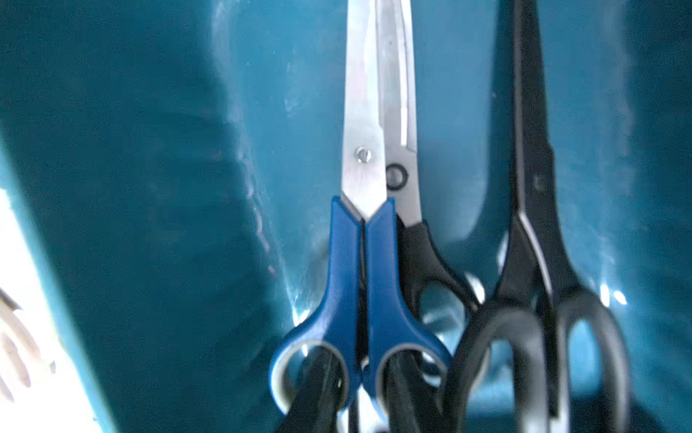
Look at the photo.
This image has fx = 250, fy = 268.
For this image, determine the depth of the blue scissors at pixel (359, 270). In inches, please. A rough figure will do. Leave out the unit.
3

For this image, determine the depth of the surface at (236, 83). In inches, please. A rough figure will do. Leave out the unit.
4

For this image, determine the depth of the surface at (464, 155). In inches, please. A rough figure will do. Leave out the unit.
4

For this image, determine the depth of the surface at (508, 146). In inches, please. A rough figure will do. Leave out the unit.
3

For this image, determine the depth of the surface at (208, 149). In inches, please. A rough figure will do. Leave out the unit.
4

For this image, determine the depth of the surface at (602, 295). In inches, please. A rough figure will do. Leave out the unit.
4

